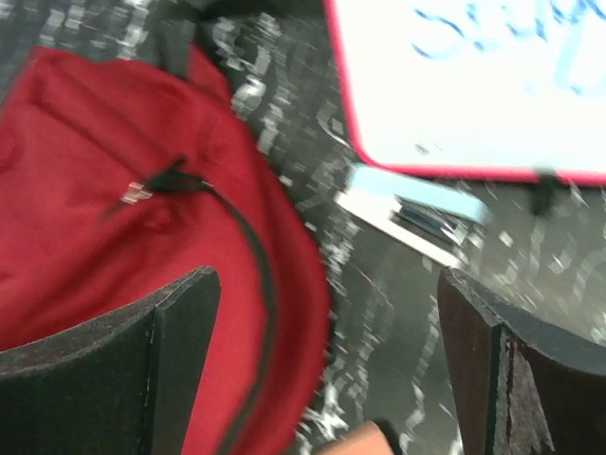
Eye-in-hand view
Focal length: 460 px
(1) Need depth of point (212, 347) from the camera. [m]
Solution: Approximately 0.300m.
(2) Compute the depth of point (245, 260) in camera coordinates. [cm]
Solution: Approximately 31.0cm.
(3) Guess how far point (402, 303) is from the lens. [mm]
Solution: Approximately 341mm.
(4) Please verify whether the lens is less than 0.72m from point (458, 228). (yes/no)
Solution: Yes.
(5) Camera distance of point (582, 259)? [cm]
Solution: Approximately 29.2cm.
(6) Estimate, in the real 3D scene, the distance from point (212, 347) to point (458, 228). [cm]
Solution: Approximately 18.3cm.
